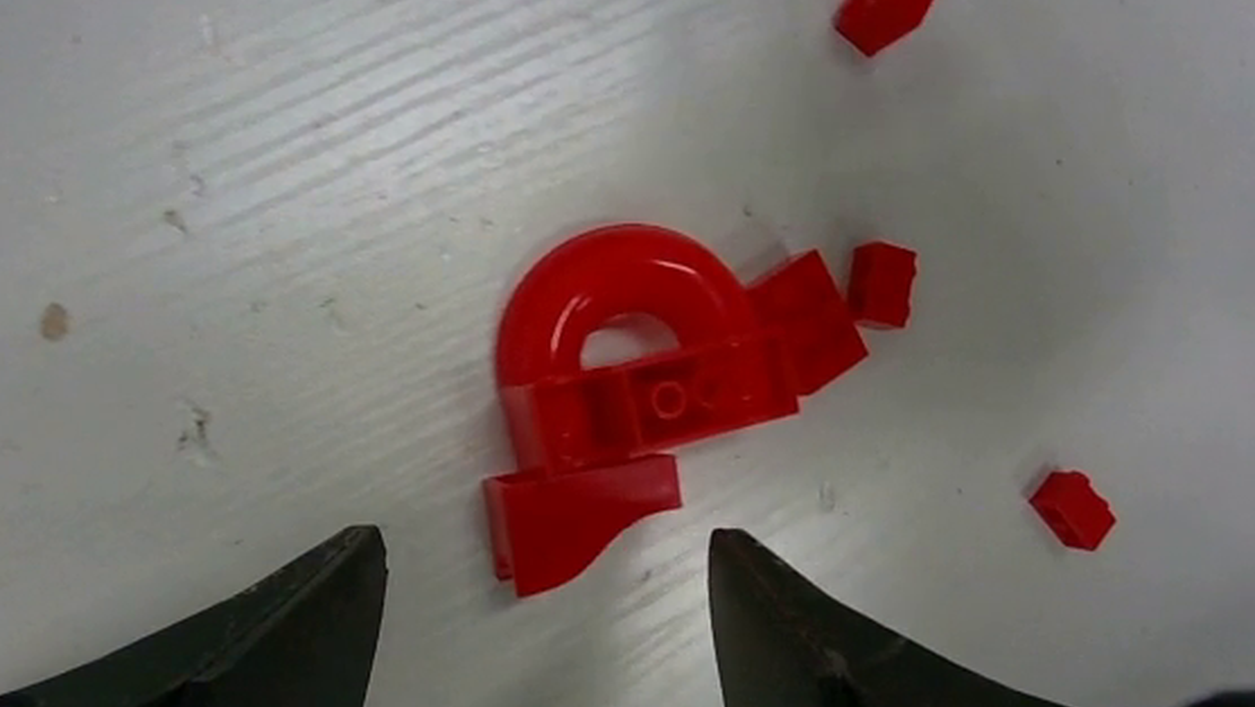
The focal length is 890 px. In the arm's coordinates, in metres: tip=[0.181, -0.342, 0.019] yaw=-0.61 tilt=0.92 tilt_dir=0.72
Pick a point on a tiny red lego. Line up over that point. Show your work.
Tiny red lego: pixel (881, 281)
Where the gripper would land: (556, 546)
Offset right in the image ~ 0.069 m
Offset up in the image ~ 0.050 m
Image right, in the arm's axes = (cos(yaw), sin(yaw)) = (cos(-0.61), sin(-0.61)) = (0.820, -0.573)
Image up, in the arm's axes = (-sin(yaw), cos(yaw)) = (0.573, 0.820)
Move = offset right * image right + offset up * image up = 0.069 * (0.820, -0.573) + 0.050 * (0.573, 0.820) = (0.085, 0.001) m
New position = tip + move = (0.181, -0.342) + (0.085, 0.001) = (0.266, -0.341) m
Distance to move = sqrt(0.085**2 + 0.001**2) = 0.085 m
Lined up to begin with (within 0.02 m)? 0.085 >= 0.02, so no
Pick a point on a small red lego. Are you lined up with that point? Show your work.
Small red lego: pixel (1066, 500)
Where the gripper would land: (556, 546)
Offset right in the image ~ 0.119 m
Offset up in the image ~ 0.004 m
Image right, in the arm's axes = (cos(yaw), sin(yaw)) = (cos(-0.61), sin(-0.61)) = (0.820, -0.573)
Image up, in the arm's axes = (-sin(yaw), cos(yaw)) = (0.573, 0.820)
Move = offset right * image right + offset up * image up = 0.119 * (0.820, -0.573) + 0.004 * (0.573, 0.820) = (0.100, -0.065) m
New position = tip + move = (0.181, -0.342) + (0.100, -0.065) = (0.281, -0.407) m
Distance to move = sqrt(0.100**2 + (-0.065)**2) = 0.119 m
Lined up (within 0.02 m)? 0.119 >= 0.02, so no
